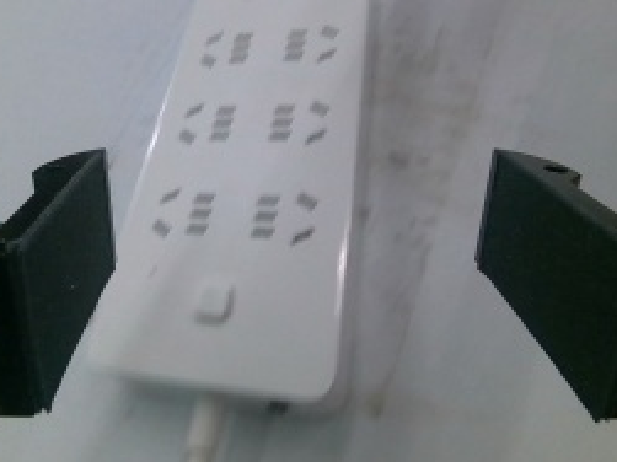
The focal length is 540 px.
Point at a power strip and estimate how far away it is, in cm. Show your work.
Position in the image: (256, 163)
Endpoints: (145, 160), (356, 175)
Apparent span = √((356 - 145)² + (175 - 160)²) = 212 px
Physical span ≈ 8.6 cm
Depth = focal length · physical span / apparent span = 540 · 8.6 / 212 = 21.9 cm
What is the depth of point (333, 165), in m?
0.198
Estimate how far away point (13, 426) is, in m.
0.206
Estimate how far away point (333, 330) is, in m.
0.165
